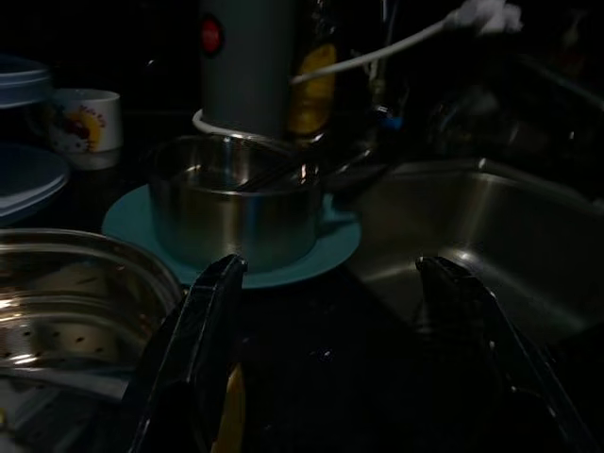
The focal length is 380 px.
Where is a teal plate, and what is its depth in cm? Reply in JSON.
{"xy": [126, 222], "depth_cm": 31.2}
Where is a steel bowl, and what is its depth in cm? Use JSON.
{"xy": [206, 221], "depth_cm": 27.2}
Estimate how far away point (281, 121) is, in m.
0.526
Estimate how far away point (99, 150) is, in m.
0.443
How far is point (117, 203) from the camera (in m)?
0.333
